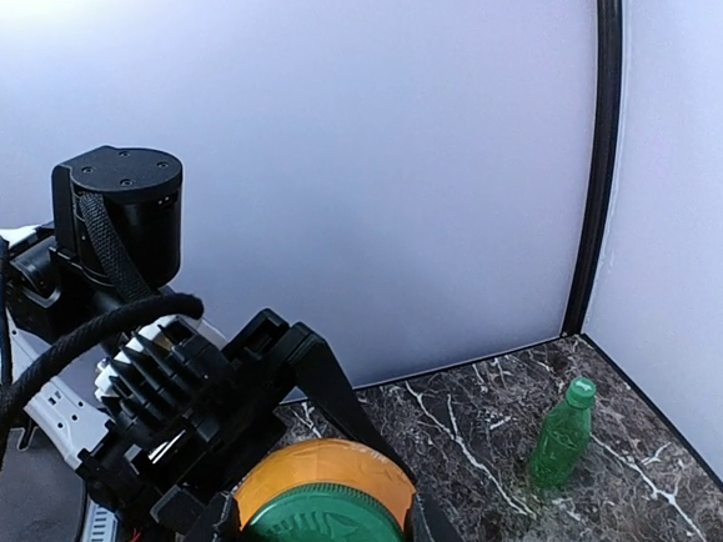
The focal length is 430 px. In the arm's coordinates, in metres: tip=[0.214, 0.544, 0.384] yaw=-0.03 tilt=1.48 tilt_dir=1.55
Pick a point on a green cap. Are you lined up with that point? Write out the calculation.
Green cap: pixel (324, 538)
Going straight down, the gripper lands at: (323, 514)
Offset right in the picture: about 0.001 m
Offset up in the picture: about -0.011 m
Picture right, in the arm's axes = (cos(yaw), sin(yaw)) = (cos(-0.03), sin(-0.03)) = (1.000, -0.030)
Picture up, in the arm's axes = (-sin(yaw), cos(yaw)) = (0.030, 1.000)
Move = offset right * picture right + offset up * picture up = 0.001 * (1.000, -0.030) + (-0.011) * (0.030, 1.000) = (0.001, -0.011) m
Target = tip + move = (0.214, 0.544) + (0.001, -0.011) = (0.215, 0.533) m
Distance to move = sqrt(0.001^2 + (-0.011)^2) = 0.011 m
Lined up (within 0.02 m)? 0.011 < 0.02, so yes
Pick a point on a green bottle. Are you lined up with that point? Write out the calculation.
Green bottle: pixel (565, 436)
Going straight down, the gripper lands at: (323, 514)
Offset right in the picture: about 0.243 m
Offset up in the picture: about 0.213 m
Picture right, in the arm's axes = (cos(yaw), sin(yaw)) = (cos(-0.03), sin(-0.03)) = (1.000, -0.030)
Picture up, in the arm's axes = (-sin(yaw), cos(yaw)) = (0.030, 1.000)
Move = offset right * picture right + offset up * picture up = 0.243 * (1.000, -0.030) + 0.213 * (0.030, 1.000) = (0.249, 0.206) m
Target = tip + move = (0.214, 0.544) + (0.249, 0.206) = (0.463, 0.750) m
Distance to move = sqrt(0.249^2 + 0.206^2) = 0.323 m
Lined up (within 0.02 m)? 0.323 >= 0.02, so no
